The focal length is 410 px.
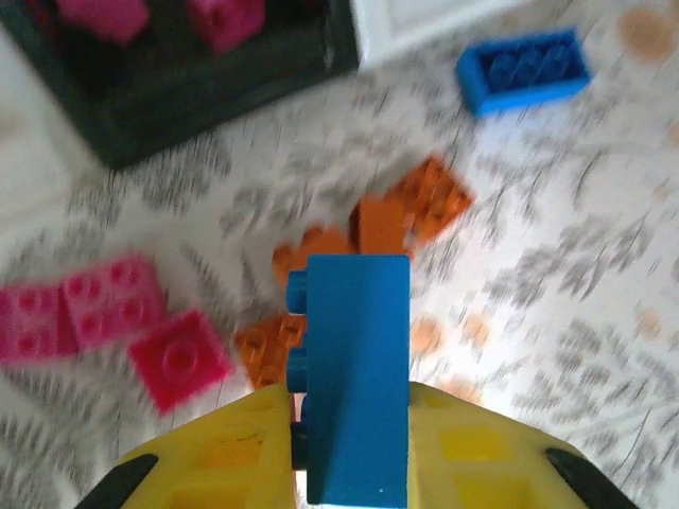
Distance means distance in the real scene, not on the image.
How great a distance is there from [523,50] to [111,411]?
26.4 cm

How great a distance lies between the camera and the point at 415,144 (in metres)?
0.219

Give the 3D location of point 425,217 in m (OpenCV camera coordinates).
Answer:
(0.038, -0.017, 0.188)

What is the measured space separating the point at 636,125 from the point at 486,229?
0.390ft

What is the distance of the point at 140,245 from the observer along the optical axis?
19.1 cm

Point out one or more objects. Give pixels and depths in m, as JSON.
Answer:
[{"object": "loose orange bricks", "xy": [408, 212], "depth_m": 0.187}, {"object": "tabletop", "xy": [552, 265], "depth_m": 0.218}, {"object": "blue brick", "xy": [355, 371], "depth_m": 0.080}]

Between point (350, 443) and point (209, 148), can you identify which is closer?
point (350, 443)

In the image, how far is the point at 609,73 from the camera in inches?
9.65

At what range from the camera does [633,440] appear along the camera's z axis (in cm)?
20.7

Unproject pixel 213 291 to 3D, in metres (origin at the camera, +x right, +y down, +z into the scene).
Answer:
(-0.060, 0.017, 0.192)

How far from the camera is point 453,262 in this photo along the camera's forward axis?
0.211 m

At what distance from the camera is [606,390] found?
209 mm

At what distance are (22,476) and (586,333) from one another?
0.875 ft

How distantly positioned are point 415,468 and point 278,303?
13.4 centimetres

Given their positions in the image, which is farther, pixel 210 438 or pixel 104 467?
pixel 104 467

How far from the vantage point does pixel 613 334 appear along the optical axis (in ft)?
0.706

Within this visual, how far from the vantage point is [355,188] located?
210mm
